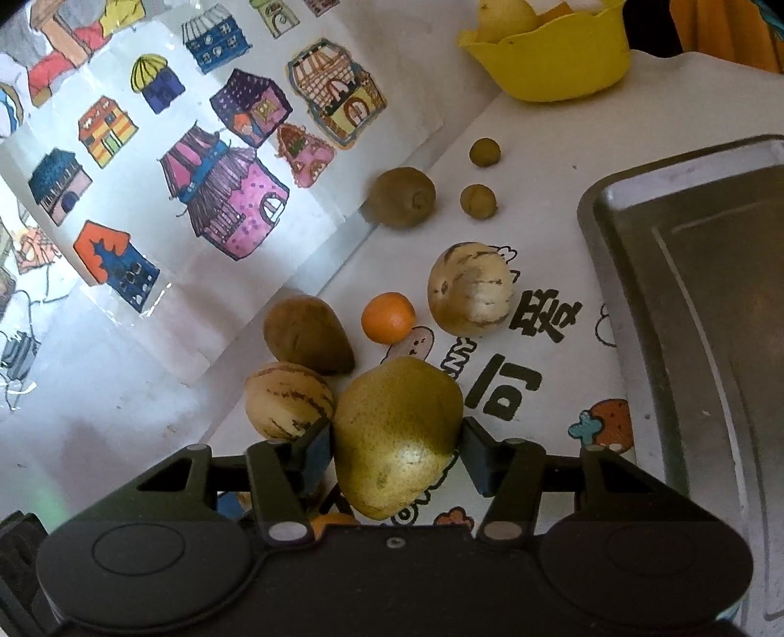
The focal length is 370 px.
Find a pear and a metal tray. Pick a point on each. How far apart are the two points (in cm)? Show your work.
Pear: pixel (397, 441), depth ≈ 11.7 cm
Metal tray: pixel (686, 319), depth ≈ 13.0 cm
Offset in the image plane ≈ 14.1 cm
Depth offset = 13.0 - 11.7 = 1.3 cm
Distance = sqrt(offset in the image plane^2 + depth offset^2) = sqrt(14.1^2 + 1.3^2) = 14.2 cm
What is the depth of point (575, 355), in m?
0.160
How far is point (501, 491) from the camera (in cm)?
7.0
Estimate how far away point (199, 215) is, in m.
0.241
